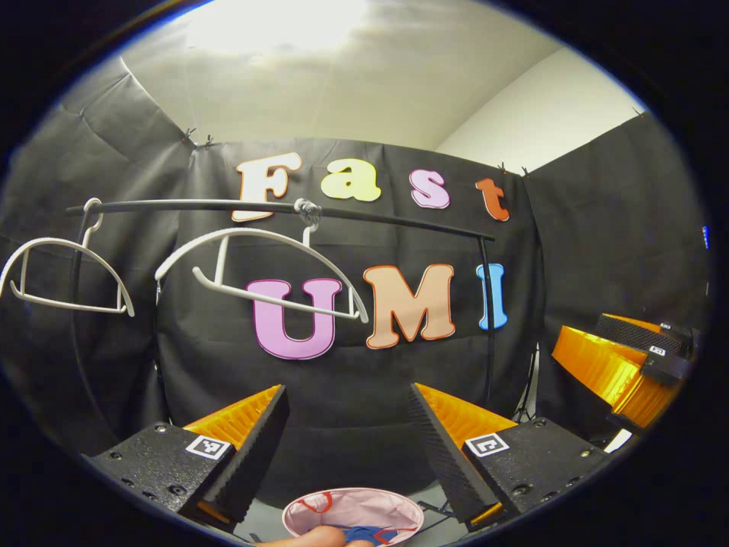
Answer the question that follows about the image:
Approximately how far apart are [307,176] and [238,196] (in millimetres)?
280

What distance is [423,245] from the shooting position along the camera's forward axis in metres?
0.865

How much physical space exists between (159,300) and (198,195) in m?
0.486

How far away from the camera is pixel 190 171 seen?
2.472 ft

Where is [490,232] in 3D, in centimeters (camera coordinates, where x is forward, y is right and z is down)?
(95.2, 55.7, -20.2)

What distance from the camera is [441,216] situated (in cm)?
92.7

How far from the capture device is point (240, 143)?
859mm

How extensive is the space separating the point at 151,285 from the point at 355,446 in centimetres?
90.7

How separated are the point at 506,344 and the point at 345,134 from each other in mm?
2222

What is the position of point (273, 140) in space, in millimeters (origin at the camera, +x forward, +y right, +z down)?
(894, -399, -693)

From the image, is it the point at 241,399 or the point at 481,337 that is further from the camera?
the point at 481,337

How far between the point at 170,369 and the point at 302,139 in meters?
1.174

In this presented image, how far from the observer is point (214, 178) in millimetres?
792

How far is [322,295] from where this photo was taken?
744 mm

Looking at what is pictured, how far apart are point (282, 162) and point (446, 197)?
0.698 m

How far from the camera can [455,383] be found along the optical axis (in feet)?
2.443

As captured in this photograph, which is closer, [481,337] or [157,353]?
[157,353]

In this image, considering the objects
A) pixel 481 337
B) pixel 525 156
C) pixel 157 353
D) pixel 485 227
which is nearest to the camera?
pixel 157 353

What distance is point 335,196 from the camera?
0.856m

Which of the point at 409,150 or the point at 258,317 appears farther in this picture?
the point at 409,150

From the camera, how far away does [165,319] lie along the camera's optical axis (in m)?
0.585

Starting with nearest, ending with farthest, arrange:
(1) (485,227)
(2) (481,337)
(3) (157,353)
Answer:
(3) (157,353) < (2) (481,337) < (1) (485,227)

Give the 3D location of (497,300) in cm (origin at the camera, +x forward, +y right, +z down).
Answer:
(85.2, 52.8, 11.8)
